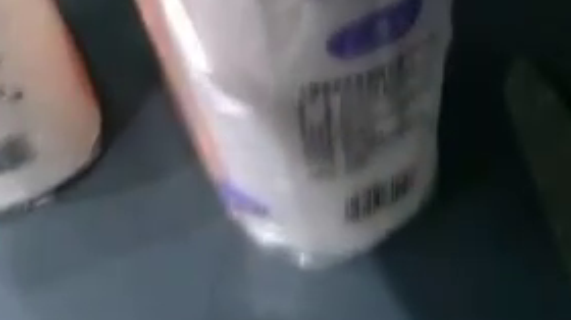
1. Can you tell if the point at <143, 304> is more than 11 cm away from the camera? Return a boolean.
True
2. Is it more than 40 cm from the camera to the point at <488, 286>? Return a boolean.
False
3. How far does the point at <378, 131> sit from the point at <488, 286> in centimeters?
6.6 cm.
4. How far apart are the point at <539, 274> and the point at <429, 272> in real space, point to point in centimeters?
3.3 cm.
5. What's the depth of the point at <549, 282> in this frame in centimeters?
22.7 cm.
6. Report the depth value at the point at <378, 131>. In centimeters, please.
19.7 cm.
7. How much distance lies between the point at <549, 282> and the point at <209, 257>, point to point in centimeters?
10.8 cm.
